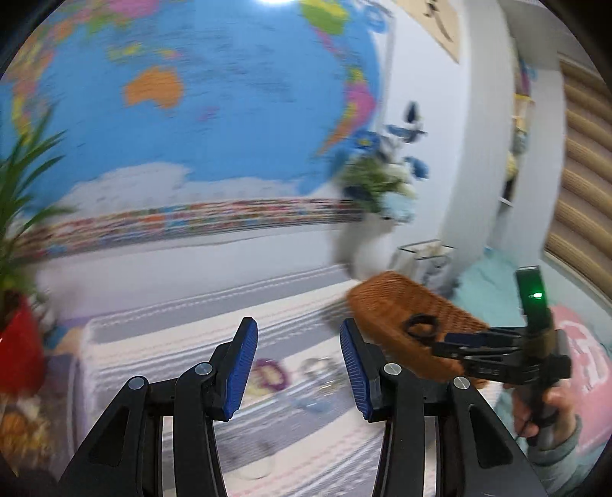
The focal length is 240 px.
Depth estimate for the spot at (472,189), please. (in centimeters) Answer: Somewhere near 76.0 cm.
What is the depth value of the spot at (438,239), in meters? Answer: About 0.885 m from the camera.
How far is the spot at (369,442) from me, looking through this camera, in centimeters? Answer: 22.3 cm, roughly.
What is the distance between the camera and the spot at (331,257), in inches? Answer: Roughly 23.5 in.
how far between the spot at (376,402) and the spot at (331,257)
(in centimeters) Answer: It's about 54.2 cm.
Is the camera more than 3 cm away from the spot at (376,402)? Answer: Yes.
